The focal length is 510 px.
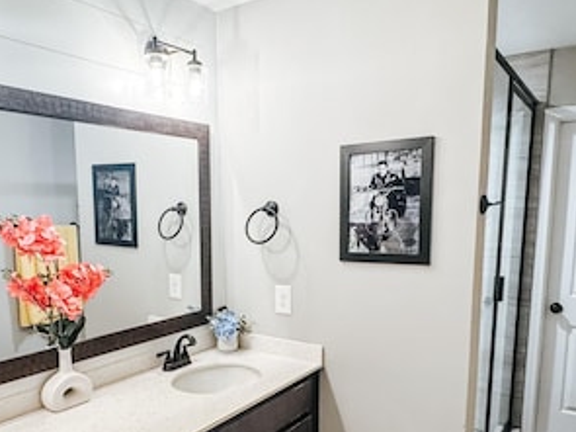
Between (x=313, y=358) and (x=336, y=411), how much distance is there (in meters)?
0.25

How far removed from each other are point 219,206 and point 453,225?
1081 millimetres

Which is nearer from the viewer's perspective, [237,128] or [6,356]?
[6,356]

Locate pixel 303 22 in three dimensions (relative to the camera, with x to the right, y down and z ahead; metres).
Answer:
(0.05, -0.78, 2.26)

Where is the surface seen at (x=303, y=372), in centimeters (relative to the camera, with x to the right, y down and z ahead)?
(6, 67, 208)

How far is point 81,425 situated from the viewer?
60.2 inches

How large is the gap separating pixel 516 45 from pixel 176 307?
95.1 inches

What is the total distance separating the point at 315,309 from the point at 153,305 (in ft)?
2.33

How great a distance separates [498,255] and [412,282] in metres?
1.02

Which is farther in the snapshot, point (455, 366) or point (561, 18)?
point (561, 18)

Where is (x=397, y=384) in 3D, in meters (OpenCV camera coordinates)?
(0.44, 0.69, 2.03)

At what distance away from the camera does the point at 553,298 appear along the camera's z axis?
10.9 ft

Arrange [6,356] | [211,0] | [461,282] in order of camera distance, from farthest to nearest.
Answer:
1. [211,0]
2. [461,282]
3. [6,356]

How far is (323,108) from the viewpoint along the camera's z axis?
2.20 metres

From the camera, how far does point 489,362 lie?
2.71 m

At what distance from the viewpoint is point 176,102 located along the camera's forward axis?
2.27 meters

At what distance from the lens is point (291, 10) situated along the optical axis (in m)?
2.29

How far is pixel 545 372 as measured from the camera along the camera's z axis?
3311 millimetres

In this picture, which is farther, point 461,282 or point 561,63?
point 561,63

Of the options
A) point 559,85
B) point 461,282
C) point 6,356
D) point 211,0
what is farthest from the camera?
point 559,85

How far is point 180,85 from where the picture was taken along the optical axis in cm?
221

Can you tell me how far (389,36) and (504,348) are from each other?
2.09m

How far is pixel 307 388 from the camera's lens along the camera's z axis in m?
2.14
